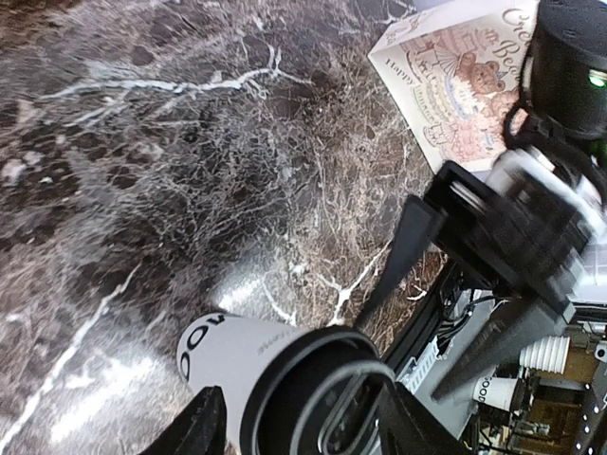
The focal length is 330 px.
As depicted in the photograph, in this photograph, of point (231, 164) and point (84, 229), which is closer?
point (84, 229)

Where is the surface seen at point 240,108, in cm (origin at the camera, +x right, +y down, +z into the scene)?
(-4.2, -9.2, 23.6)

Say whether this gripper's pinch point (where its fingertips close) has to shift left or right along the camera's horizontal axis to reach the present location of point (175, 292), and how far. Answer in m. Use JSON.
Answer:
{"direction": "left", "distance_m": 0.081}

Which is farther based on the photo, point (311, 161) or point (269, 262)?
point (311, 161)

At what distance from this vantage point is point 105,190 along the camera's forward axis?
0.172 meters

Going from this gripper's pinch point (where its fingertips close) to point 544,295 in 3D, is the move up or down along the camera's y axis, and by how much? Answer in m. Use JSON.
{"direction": "up", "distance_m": 0.022}

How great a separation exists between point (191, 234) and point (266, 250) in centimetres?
6.4

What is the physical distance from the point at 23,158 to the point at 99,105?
57mm

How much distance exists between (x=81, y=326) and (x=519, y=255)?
24.2cm

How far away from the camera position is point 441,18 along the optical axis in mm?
297

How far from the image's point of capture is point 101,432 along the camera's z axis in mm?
159

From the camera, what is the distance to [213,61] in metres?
0.218

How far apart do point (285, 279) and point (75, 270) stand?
0.530 feet

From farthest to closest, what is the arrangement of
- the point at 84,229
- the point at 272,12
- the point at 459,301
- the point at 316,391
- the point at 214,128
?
the point at 459,301 > the point at 272,12 > the point at 214,128 > the point at 84,229 > the point at 316,391

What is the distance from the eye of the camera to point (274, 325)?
159mm

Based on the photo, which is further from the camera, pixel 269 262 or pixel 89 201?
pixel 269 262

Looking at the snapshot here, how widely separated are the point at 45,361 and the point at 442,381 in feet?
0.759

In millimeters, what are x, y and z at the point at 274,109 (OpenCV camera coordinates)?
(-17, -99, 257)

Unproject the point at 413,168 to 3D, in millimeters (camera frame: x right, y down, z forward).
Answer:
(156, -80, 408)

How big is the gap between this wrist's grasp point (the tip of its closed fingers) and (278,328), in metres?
0.061

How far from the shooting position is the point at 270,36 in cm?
25.3

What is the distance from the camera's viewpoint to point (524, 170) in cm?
14.2

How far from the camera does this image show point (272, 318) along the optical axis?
0.839 ft

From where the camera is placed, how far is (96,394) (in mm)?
161

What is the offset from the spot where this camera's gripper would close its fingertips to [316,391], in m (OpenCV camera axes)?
(0.005, 0.008, 0.021)

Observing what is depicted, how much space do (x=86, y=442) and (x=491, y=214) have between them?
10.91 inches

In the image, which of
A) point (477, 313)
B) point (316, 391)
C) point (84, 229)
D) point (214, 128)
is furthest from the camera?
point (477, 313)
